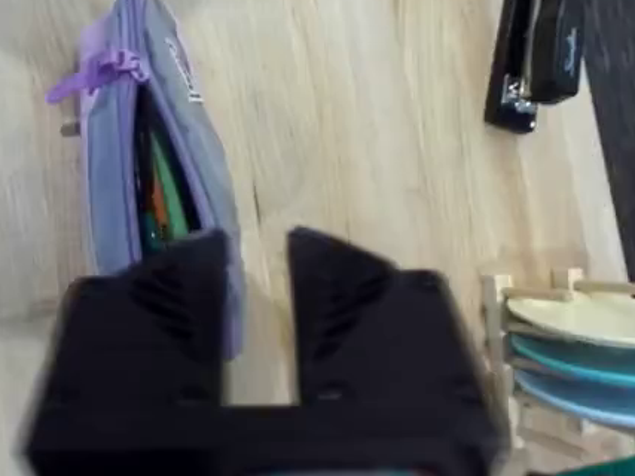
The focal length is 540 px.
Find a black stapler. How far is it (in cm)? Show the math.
Location: (539, 45)
Edges: (499, 29), (582, 43)
Span in pixels = √((582 − 499)² + (43 − 29)²) = 84 px
Physical span ≈ 6.8 cm
Distance from the camera = focal length × physical span / span in pixels = 540 × 6.8 / 84 = 43.7 cm
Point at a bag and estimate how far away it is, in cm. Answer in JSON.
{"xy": [152, 149], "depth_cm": 29.0}
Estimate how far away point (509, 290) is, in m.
0.404
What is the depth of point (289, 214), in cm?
38.5
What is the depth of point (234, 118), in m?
0.381
